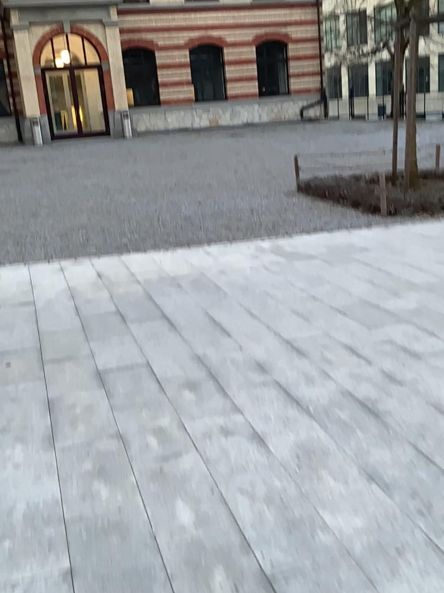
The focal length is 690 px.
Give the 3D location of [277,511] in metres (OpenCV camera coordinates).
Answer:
(0.21, 0.81, 2.65)

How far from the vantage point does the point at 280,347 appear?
14.3ft

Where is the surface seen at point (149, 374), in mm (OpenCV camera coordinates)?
(-416, 448, 4058)

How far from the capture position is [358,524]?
2.54 metres

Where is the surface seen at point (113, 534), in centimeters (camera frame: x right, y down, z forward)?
(-39, 86, 258)

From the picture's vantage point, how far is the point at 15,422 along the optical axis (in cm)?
354

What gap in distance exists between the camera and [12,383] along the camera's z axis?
4034 mm

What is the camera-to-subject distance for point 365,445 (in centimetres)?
310

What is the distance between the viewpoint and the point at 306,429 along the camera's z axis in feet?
10.8

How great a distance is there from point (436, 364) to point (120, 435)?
6.05 feet

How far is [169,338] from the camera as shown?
4.64 meters

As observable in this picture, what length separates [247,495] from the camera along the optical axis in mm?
2770

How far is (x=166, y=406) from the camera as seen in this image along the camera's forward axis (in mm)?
3614
